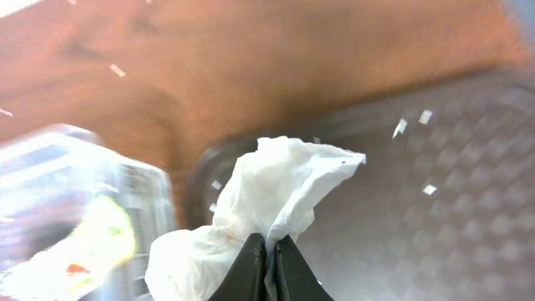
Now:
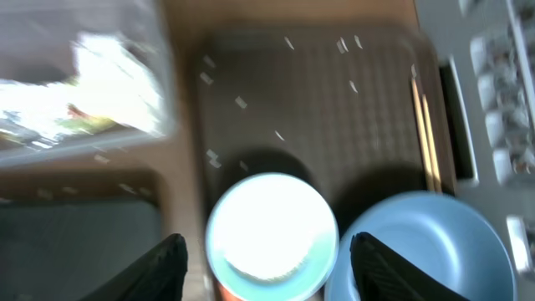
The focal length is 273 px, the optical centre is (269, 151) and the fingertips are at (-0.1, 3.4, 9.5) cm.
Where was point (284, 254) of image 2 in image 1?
out of view
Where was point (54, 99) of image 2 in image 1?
[56, 263]
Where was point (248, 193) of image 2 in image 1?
out of view
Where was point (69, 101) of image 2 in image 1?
[71, 261]
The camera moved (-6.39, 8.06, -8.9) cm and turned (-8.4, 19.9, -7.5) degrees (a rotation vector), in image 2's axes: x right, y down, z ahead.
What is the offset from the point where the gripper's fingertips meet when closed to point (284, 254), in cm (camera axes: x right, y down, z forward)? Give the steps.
In image 1: out of view, so can't triangulate
Depth by eye ≈ 27.9 cm
Right of the camera ≈ 1.5 cm
Down from the camera ≈ 10.7 cm
Offset = (right, down, depth) − fingertips = (1.5, 10.7, 27.9) − (-0.1, 3.4, 9.5) = (1.6, 7.3, 18.4) cm
If I closed now, would that point be between the fingertips? no
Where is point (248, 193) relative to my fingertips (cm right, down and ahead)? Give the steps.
In image 1: out of view, so can't triangulate
Depth by eye ≈ 25.3 cm
Right of the camera = (x − centre x) × depth / focal length = (248 − 269) × 25.3 / 273 = -1.9 cm
Down from the camera = (y − centre y) × depth / focal length = (193 − 151) × 25.3 / 273 = 3.9 cm
Offset = (right, down, depth) − fingertips = (-1.9, 3.9, 25.3) − (-0.1, 3.4, 9.5) = (-1.8, 0.5, 15.8) cm
If I closed now, would that point be between the fingertips? no
